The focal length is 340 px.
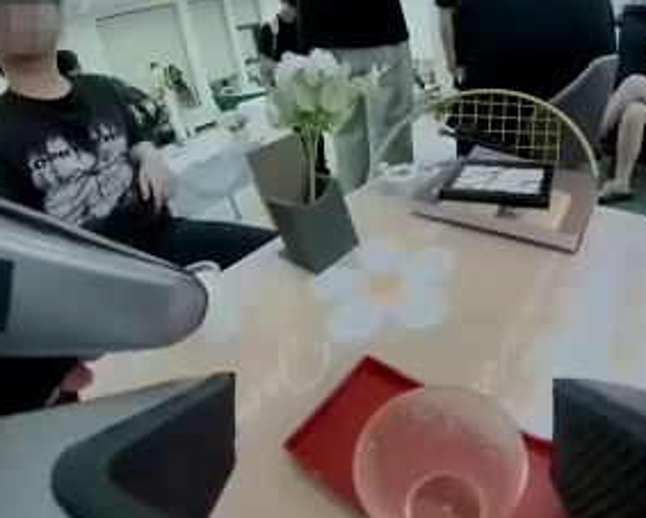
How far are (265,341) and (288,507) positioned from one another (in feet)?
0.56

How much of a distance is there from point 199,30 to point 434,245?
5.50m

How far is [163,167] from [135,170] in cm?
6.9

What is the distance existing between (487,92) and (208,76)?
200.46 inches

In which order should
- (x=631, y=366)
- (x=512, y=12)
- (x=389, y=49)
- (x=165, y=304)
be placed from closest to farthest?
(x=165, y=304), (x=631, y=366), (x=512, y=12), (x=389, y=49)

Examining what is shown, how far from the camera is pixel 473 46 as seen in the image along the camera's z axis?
772 mm

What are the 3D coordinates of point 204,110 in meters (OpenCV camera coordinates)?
(-1.799, -2.103, 4.728)

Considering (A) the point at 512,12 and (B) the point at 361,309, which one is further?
(A) the point at 512,12

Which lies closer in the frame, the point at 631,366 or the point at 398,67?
the point at 631,366

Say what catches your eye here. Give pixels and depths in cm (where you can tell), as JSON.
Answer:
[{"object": "red tray", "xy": [325, 441], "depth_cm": 25.8}, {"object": "clear pinkish cup", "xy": [439, 466]}]

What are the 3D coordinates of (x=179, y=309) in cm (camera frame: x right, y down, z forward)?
(-4.6, 1.7, 11.1)

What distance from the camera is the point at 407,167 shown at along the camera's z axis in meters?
0.57

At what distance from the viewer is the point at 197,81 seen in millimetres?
4642

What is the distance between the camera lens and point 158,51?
14.126ft

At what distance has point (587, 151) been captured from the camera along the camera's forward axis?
0.58 m

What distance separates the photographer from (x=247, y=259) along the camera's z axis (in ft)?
1.67

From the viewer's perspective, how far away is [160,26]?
416.4 cm

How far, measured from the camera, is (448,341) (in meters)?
0.31
